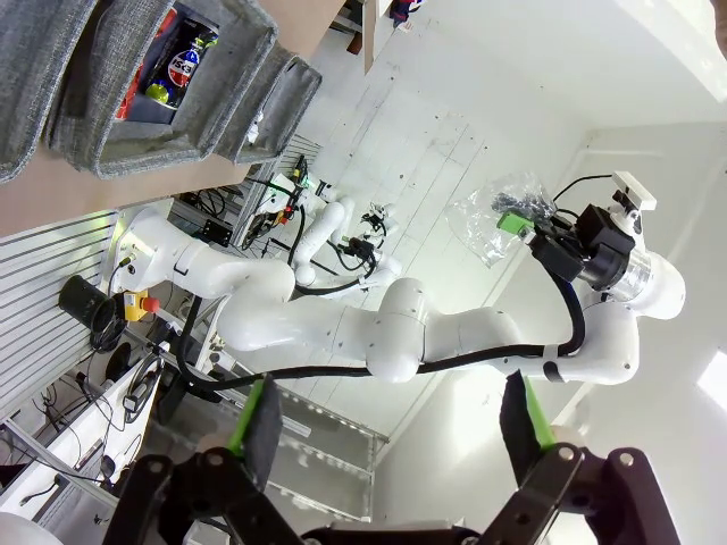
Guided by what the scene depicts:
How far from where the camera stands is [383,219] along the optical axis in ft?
9.32

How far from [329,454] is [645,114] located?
13.340 feet

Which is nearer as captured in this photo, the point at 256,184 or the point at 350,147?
the point at 256,184

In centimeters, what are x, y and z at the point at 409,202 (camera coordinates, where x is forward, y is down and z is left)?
(360.1, -67.3, -36.1)

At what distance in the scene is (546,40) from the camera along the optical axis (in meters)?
2.18

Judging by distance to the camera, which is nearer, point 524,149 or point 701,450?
point 701,450

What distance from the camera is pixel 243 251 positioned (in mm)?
2194

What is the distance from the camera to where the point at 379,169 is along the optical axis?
3.54 metres

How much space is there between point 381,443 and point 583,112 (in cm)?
396.0

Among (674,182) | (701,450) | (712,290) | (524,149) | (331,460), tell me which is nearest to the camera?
(701,450)

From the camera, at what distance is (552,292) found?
9.271 feet

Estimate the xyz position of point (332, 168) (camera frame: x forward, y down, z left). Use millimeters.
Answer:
(3578, -980, 326)

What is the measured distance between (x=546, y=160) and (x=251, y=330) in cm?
336.3

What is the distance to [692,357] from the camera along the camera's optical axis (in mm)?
1408

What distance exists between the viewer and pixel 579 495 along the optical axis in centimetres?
8.9

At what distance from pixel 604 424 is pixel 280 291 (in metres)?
1.79

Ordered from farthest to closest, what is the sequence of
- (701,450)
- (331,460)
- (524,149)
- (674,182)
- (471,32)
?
(331,460), (524,149), (471,32), (674,182), (701,450)

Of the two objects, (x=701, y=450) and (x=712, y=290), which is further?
(x=712, y=290)

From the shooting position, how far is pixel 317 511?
3.09 m

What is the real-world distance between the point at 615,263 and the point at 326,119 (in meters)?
3.38

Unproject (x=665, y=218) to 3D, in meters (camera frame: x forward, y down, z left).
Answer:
(1.927, -0.346, -1.707)

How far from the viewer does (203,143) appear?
542 mm

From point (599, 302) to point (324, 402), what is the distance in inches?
161.99
